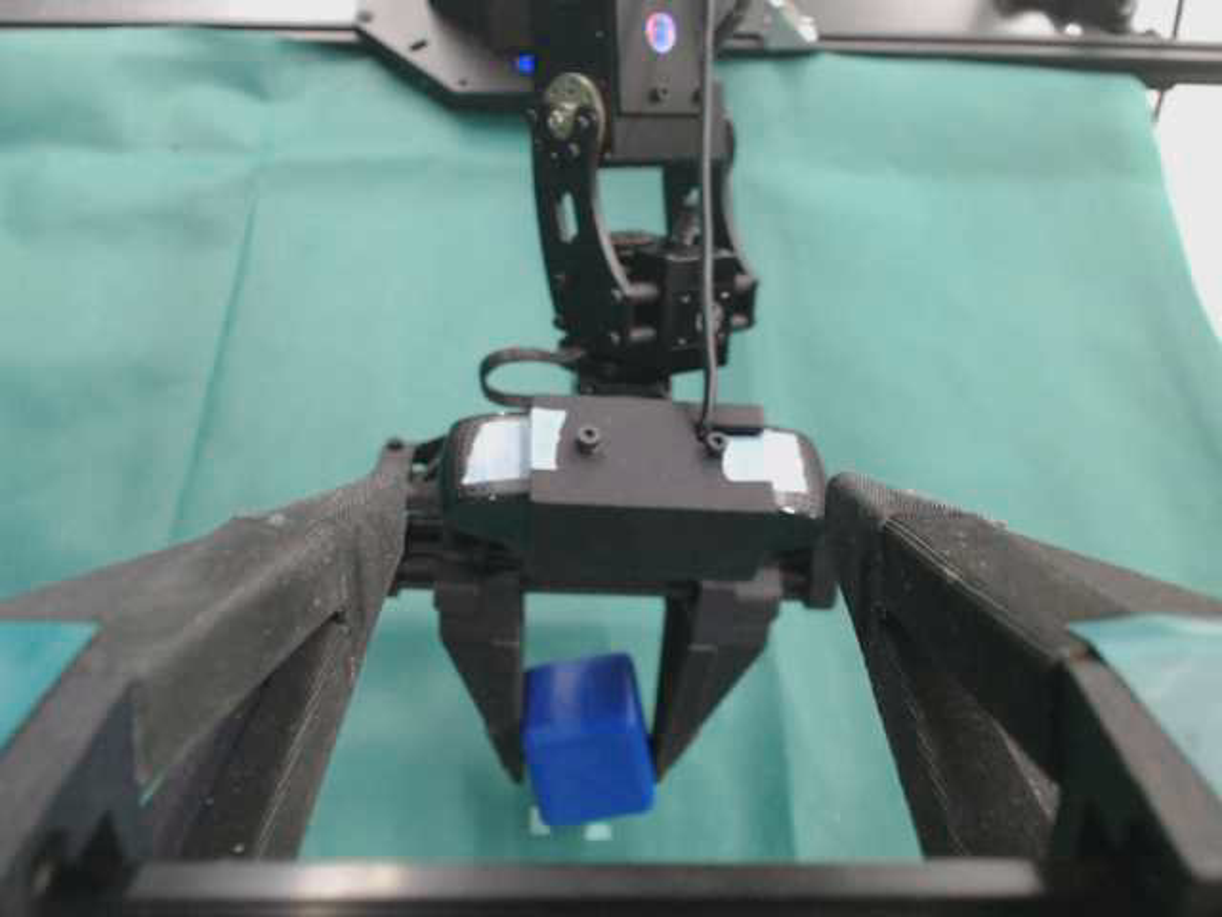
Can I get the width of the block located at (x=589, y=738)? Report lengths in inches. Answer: ~1.4 in
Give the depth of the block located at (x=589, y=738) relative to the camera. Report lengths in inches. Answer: ~13.8 in
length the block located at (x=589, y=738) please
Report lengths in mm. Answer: ~51 mm
